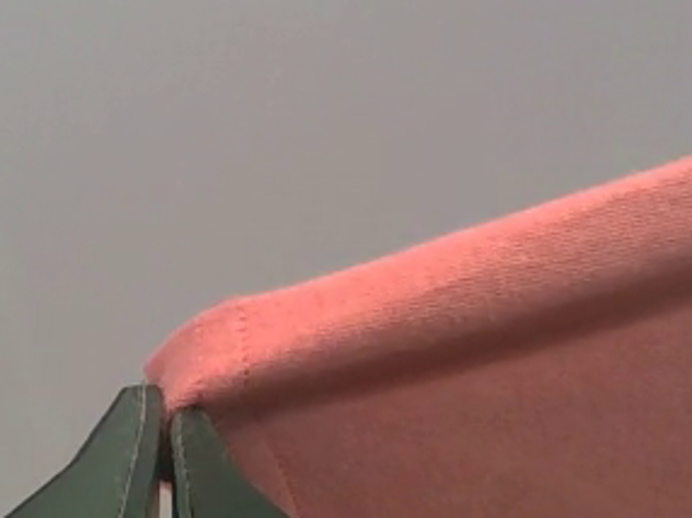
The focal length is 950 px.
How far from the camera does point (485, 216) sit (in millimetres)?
671

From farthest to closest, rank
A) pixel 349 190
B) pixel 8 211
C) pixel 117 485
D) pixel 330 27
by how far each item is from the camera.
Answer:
pixel 349 190 > pixel 330 27 > pixel 8 211 > pixel 117 485

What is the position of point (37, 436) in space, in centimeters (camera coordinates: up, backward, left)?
(-11.5, -58.8, 19.9)

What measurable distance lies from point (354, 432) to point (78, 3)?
37.2 cm

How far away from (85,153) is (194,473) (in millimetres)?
432

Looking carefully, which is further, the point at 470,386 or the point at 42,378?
the point at 42,378

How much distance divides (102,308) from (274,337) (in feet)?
1.431

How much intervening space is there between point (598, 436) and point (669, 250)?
34 millimetres

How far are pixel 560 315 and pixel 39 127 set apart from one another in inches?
15.31

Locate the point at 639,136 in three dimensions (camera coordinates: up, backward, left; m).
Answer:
(0.083, -0.700, -0.197)

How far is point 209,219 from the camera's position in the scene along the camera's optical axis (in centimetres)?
56.7

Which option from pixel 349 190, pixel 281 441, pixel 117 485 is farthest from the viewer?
pixel 349 190

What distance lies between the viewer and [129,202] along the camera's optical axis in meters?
0.536

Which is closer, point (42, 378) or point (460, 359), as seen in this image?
point (460, 359)

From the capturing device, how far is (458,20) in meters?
0.581

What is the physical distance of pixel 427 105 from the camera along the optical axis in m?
0.601

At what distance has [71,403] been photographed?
58.8 centimetres

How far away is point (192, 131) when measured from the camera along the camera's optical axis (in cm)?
53.3

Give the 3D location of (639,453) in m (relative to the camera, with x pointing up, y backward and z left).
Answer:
(-0.034, -0.175, -0.050)

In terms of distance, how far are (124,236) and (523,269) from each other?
418mm

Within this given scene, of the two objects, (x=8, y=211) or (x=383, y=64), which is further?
(x=383, y=64)

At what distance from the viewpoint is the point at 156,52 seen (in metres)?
0.500

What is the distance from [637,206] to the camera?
16.3 cm
